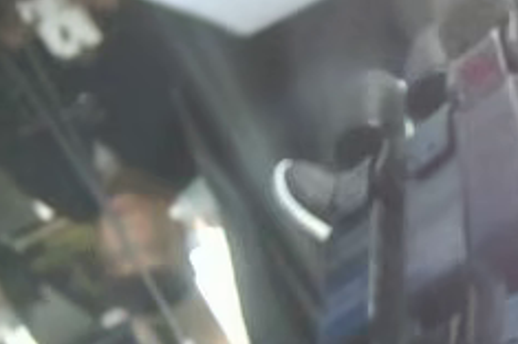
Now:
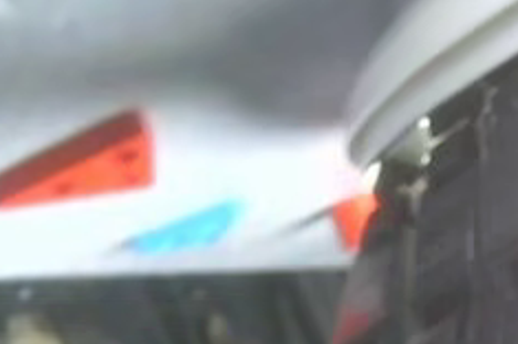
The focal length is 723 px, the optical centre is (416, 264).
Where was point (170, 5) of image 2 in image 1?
out of view
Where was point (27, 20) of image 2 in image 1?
out of view
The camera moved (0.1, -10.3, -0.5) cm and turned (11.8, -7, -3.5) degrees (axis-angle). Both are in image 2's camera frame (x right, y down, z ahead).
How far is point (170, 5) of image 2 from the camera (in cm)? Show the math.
Match in image 1: out of view, so can't triangulate
Depth by eye ≈ 15.9 cm
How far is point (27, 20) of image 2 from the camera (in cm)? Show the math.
Match in image 1: out of view, so can't triangulate
Depth by eye ≈ 14.2 cm
